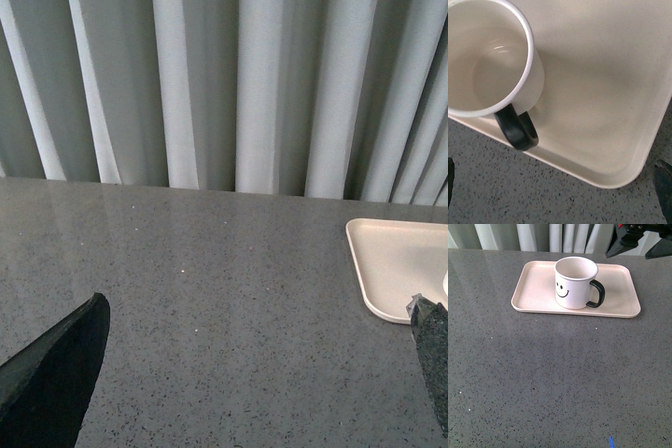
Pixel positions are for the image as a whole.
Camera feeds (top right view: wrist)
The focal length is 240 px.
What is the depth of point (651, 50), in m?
0.239
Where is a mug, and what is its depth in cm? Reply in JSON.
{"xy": [477, 56], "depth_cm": 25.5}
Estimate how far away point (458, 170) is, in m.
0.260
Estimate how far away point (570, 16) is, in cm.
25.9
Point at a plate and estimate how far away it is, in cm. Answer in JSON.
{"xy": [630, 85], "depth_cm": 23.9}
